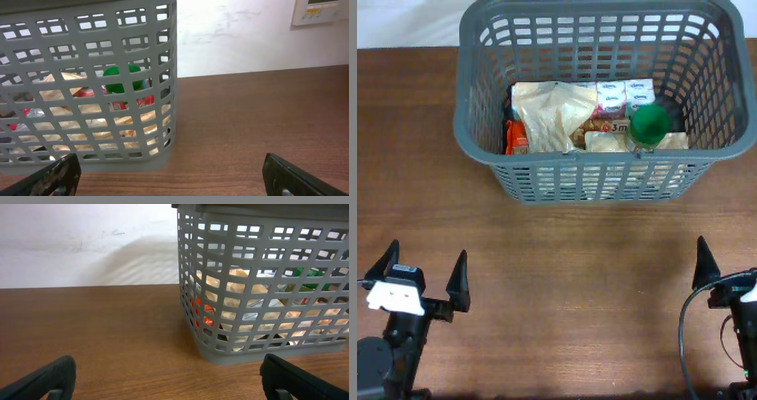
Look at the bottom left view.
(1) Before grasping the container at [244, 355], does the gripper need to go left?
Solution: No.
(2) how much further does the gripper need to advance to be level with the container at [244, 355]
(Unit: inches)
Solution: Roughly 7.2 in.
